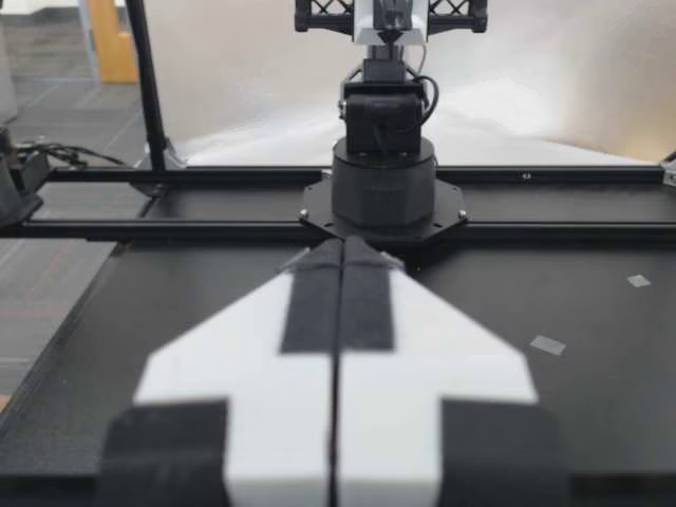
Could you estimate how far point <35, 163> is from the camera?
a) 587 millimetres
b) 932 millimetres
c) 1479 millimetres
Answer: b
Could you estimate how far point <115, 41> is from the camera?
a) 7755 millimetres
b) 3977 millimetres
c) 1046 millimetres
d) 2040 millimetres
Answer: b
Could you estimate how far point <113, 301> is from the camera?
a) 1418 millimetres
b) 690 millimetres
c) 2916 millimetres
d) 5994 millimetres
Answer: b
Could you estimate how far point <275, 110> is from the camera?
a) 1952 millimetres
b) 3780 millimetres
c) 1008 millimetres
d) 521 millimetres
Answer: c
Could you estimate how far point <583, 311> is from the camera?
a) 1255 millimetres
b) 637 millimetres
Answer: b
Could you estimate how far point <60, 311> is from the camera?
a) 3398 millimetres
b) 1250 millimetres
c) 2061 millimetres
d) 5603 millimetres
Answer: c
